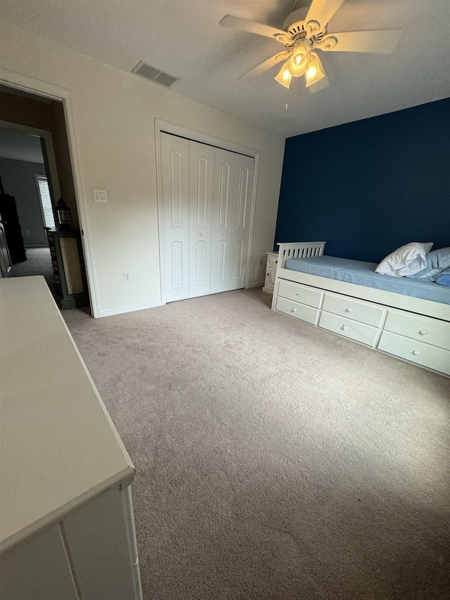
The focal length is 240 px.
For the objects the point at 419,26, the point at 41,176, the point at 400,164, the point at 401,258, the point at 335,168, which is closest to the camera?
the point at 419,26

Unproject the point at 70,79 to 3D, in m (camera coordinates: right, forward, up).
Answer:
(-1.34, 2.07, 1.92)

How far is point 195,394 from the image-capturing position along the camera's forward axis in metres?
1.68

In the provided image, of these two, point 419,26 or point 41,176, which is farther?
point 41,176

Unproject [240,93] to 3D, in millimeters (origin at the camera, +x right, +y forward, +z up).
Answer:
(160, 2537, 2187)

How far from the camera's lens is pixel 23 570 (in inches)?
13.3

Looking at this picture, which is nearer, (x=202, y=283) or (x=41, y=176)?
(x=202, y=283)

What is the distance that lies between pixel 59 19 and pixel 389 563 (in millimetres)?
3538

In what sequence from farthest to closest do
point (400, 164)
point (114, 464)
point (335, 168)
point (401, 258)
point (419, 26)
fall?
point (335, 168), point (400, 164), point (401, 258), point (419, 26), point (114, 464)

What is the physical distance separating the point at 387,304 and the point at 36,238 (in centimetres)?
873

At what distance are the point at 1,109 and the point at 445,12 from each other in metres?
4.26

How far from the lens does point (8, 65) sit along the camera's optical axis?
6.04 feet

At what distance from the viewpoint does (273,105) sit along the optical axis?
2754mm

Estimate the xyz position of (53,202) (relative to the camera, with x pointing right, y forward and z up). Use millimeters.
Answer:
(-2724, 3787, 1548)

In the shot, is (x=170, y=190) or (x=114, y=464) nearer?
(x=114, y=464)

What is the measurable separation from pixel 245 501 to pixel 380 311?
1995 mm

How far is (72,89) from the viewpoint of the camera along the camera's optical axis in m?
2.11

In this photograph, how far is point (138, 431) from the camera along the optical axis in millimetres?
1382

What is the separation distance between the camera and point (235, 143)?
3.25m

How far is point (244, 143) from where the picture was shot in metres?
3.33

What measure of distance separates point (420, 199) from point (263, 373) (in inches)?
105

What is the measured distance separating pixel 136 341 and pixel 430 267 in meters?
2.85

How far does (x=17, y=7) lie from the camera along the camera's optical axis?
5.25 ft
